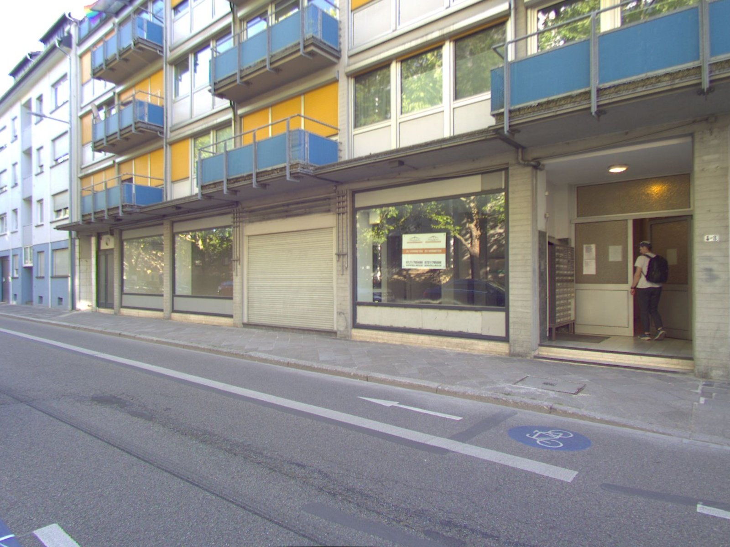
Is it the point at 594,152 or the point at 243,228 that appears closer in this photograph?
the point at 594,152

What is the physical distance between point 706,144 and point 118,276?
18.4 meters

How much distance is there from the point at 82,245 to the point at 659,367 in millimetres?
21967

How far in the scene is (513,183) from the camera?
8.19m

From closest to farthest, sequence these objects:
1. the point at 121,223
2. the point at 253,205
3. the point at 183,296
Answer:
the point at 253,205, the point at 183,296, the point at 121,223

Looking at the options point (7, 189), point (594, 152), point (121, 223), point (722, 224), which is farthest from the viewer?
point (7, 189)

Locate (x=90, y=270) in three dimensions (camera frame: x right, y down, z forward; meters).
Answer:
(-12.91, -0.13, 20.42)

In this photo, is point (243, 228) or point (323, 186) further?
point (243, 228)

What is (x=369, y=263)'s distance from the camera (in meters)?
10.9

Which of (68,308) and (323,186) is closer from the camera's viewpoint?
(323,186)

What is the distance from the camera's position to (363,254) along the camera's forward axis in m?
10.7

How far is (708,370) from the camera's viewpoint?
662 cm

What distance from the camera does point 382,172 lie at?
968 cm

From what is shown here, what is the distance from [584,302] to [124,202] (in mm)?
13441

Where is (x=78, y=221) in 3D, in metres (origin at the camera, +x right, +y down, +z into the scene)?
(-13.26, -2.33, 20.10)

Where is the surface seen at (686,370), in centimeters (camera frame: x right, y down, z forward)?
(462, 135, 696)

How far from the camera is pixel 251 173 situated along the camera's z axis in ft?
34.3

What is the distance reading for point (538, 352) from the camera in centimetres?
810

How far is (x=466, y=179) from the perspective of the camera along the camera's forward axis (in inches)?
346

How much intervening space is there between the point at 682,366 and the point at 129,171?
18.0 m

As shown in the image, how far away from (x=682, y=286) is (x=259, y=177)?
345 inches

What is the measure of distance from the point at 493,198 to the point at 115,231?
1526 centimetres

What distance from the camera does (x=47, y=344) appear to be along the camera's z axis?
10726mm
